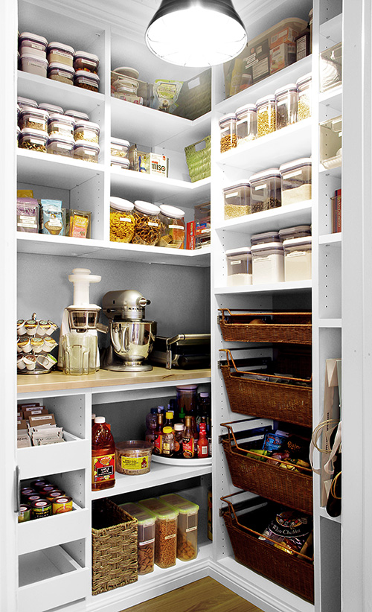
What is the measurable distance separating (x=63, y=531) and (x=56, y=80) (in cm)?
183

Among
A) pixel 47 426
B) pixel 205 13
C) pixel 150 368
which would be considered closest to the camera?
pixel 205 13

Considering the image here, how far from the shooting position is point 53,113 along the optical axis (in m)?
2.01

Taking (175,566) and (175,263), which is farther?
(175,263)

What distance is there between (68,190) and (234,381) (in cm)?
126

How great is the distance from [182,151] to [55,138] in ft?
3.13

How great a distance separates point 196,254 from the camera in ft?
7.72

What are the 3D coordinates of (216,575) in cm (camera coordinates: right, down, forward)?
(14, 124, 216)

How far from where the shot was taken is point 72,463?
1.82 m

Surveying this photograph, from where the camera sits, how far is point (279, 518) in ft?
6.64

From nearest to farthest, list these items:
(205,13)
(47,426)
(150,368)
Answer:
(205,13)
(47,426)
(150,368)

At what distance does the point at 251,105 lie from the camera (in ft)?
6.68

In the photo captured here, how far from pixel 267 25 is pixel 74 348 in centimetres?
166

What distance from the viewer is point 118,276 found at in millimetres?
2549

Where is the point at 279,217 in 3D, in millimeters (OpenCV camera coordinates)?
(385, -366, 1921)

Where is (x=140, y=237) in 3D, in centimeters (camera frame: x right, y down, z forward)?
(-22, -32, 222)

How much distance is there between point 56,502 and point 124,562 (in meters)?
0.43

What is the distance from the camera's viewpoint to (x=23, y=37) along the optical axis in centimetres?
193

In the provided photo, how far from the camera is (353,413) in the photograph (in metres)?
0.86

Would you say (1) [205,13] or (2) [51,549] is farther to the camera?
(2) [51,549]

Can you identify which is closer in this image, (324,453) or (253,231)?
(324,453)

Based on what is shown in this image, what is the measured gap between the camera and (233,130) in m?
2.15

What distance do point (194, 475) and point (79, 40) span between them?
2.09 metres
